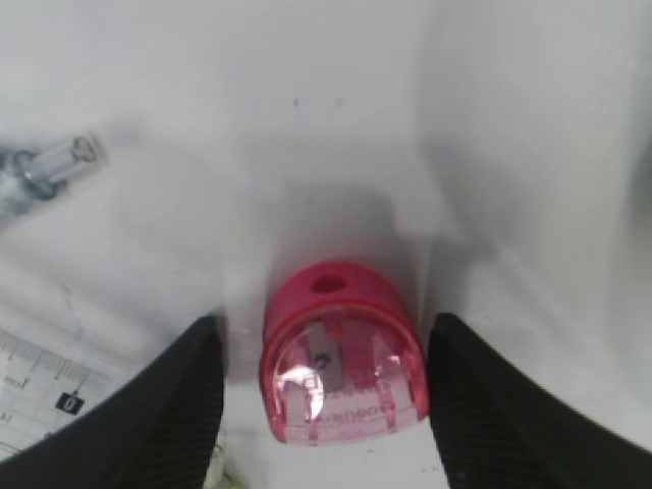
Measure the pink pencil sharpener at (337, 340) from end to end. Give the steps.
Real size ~ 3.7 cm
Opposite edges: (327, 262), (351, 441)
Apparent size = sqrt((351 - 327)**2 + (441 - 262)**2) = 181 px
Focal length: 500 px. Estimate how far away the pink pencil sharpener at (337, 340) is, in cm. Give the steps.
Depth = focal length * real size / apparent size = 500 * 3.7 / 181 = 10.2 cm
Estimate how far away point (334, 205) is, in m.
0.110
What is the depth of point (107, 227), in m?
0.108
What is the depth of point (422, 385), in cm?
10.4
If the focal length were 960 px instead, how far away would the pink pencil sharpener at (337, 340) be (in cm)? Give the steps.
Depth = focal length * real size / apparent size = 960 * 3.7 / 181 = 19.6 cm
